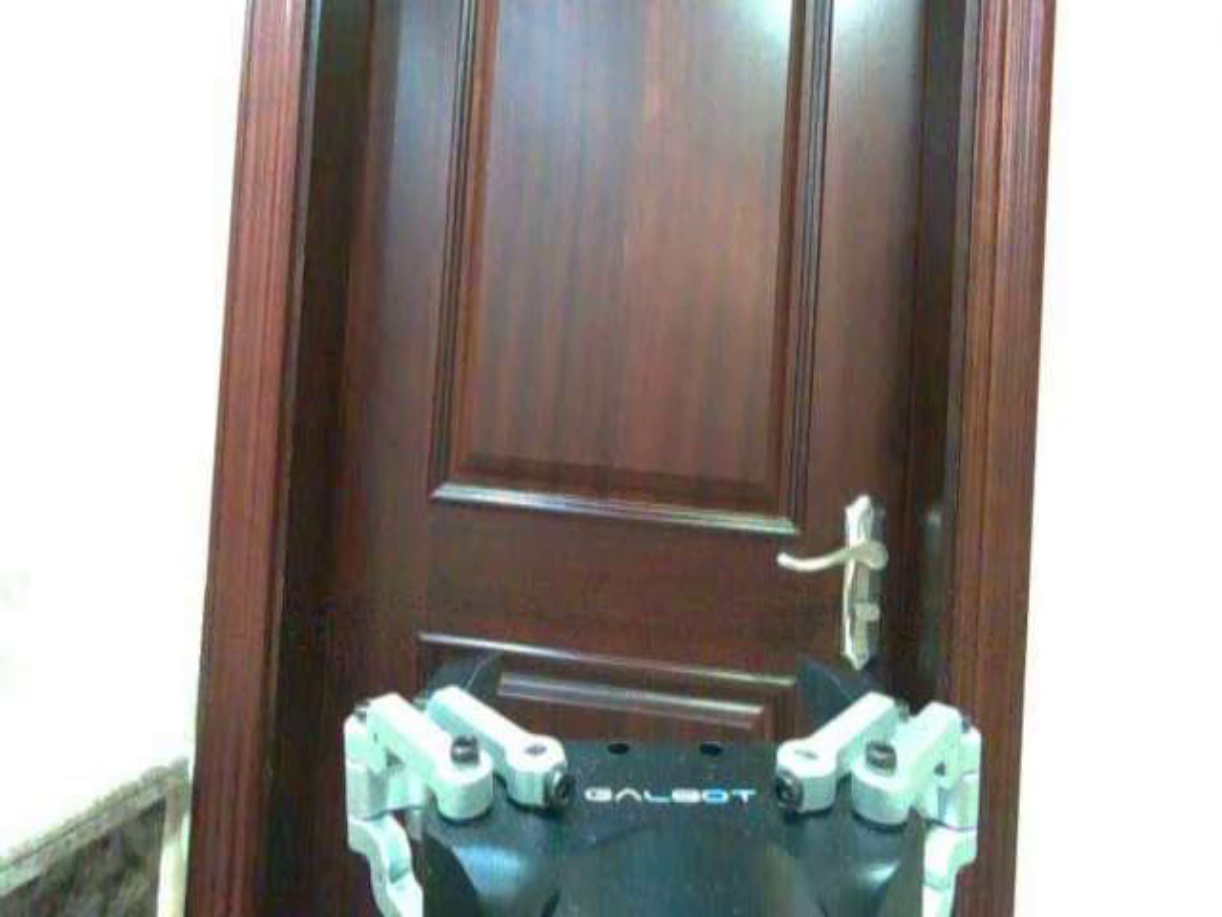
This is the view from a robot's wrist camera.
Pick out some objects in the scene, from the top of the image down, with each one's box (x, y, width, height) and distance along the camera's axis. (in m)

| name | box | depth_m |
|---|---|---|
| brown wooden door | [298, 0, 626, 913] | 0.748 |
| silver door handle | [777, 495, 111, 174] | 0.678 |

